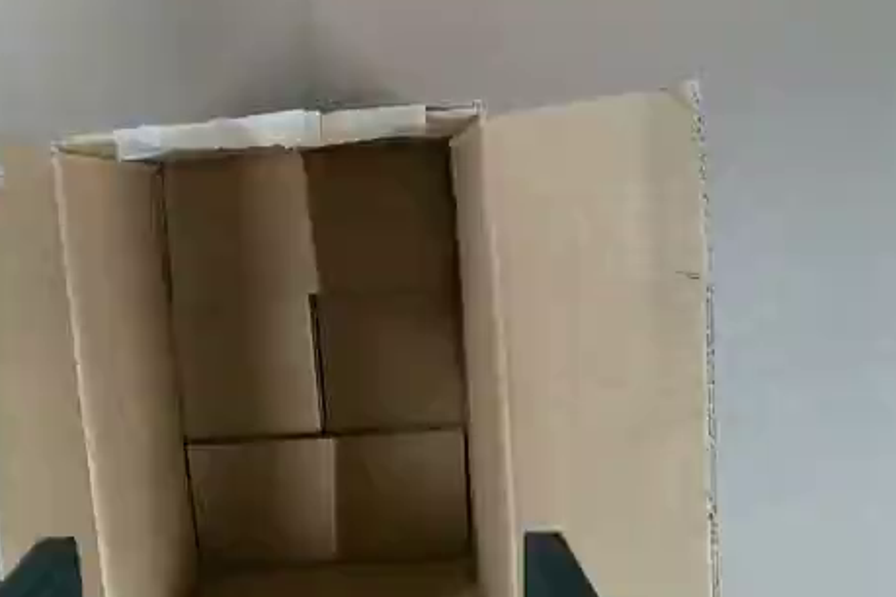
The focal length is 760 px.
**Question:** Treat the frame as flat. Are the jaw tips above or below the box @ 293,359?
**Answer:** The jaw tips appear below the box @ 293,359 in the frame.

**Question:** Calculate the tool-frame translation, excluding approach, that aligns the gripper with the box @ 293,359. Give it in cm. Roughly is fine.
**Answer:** It's 4 cm left and 7 cm down.

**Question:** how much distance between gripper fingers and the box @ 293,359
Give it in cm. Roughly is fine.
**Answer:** About 45 cm from the box @ 293,359.

